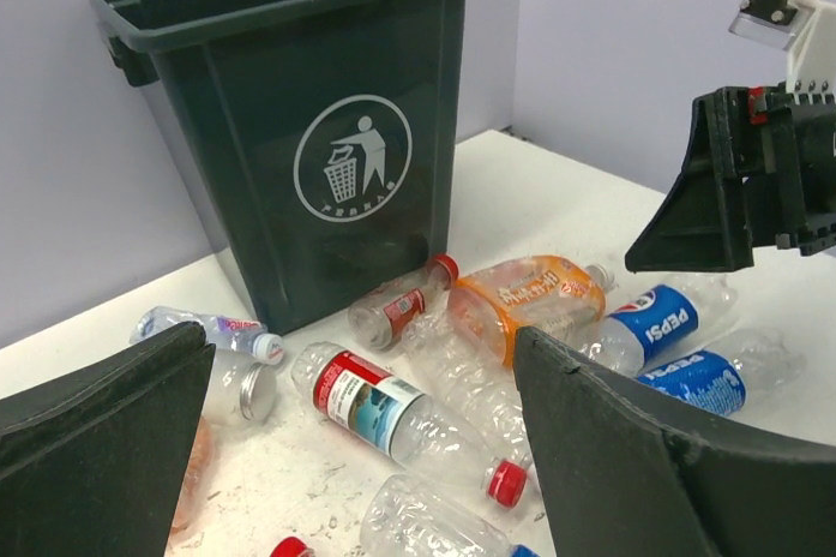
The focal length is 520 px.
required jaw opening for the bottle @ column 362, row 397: 2.3 in
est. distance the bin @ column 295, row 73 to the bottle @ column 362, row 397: 10.8 in
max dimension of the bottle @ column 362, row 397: 9.0 in
